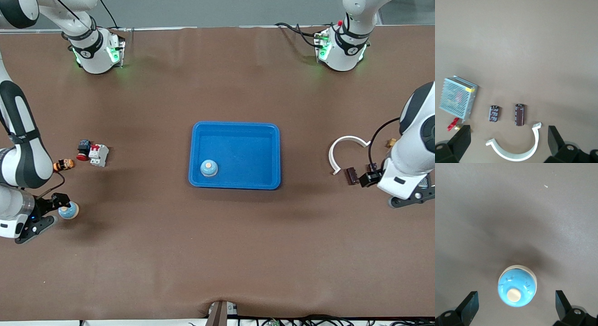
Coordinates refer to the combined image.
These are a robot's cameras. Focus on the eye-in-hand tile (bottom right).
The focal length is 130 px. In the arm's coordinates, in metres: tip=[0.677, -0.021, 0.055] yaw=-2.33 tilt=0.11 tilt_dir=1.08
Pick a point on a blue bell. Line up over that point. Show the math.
Blue bell: at (517, 286)
Going straight down, the gripper lands at: (519, 285)
Offset right in the image ≈ -0.003 m
Offset up in the image ≈ -0.003 m
Image right, in the arm's axes = (cos(yaw), sin(yaw)) = (cos(-2.33), sin(-2.33)) = (-0.688, -0.725)
Image up, in the arm's axes = (-sin(yaw), cos(yaw)) = (0.725, -0.688)
Move = offset right × image right + offset up × image up = -0.003 × (-0.688, -0.725) + (-0.003) × (0.725, -0.688) = (0.000, 0.004) m
Goal = tip + move = (0.677, -0.021) + (0.000, 0.004) = (0.677, -0.017) m
Distance to move = √(0.000² + 0.004²) = 0.004 m
Lined up to begin with (within 0.02 m)? 0.004 < 0.02, so yes
